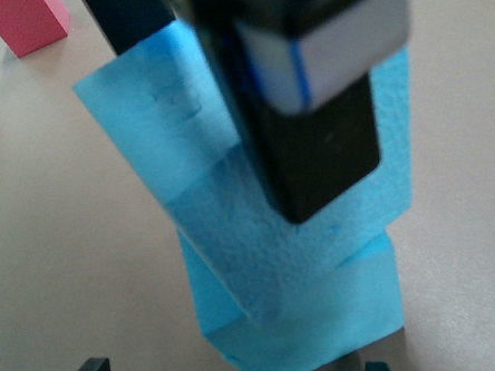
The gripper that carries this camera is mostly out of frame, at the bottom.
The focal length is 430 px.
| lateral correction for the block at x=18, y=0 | Left |
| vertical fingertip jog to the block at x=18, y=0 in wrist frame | 237 mm up |
